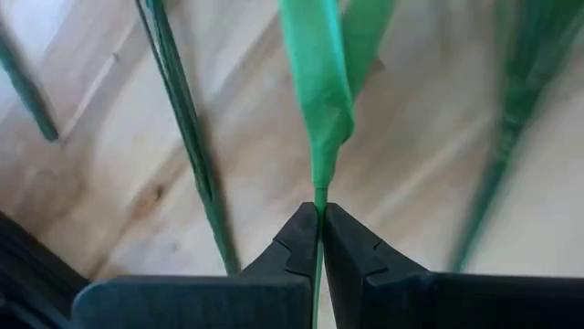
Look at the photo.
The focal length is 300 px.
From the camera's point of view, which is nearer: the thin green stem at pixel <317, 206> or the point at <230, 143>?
The thin green stem at pixel <317, 206>
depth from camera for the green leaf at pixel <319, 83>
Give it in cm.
About 10.1 cm
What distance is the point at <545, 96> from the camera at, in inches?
About 4.2 in
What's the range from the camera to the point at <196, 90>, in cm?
About 12.5 cm
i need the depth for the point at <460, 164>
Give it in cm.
About 11.9 cm
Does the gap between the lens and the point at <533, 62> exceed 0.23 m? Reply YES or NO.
NO
